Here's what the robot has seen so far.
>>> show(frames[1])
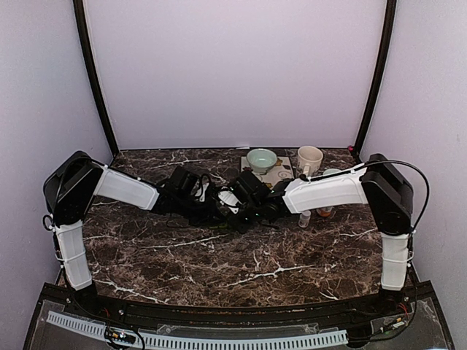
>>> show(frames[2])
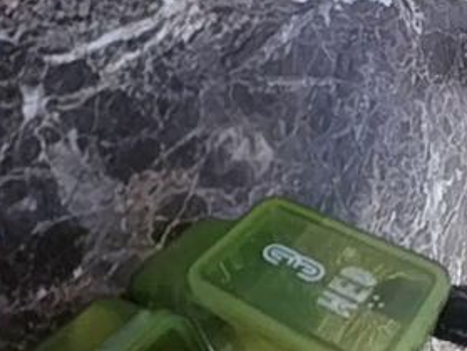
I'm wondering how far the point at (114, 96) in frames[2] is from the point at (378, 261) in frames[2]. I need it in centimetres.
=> 6.0
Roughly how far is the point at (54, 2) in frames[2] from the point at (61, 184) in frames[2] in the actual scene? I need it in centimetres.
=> 3.5
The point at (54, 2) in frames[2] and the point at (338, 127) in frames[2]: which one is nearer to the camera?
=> point at (54, 2) in frames[2]
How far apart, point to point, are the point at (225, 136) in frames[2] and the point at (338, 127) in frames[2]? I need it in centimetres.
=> 4.8
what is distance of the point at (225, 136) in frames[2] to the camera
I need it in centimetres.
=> 13.6
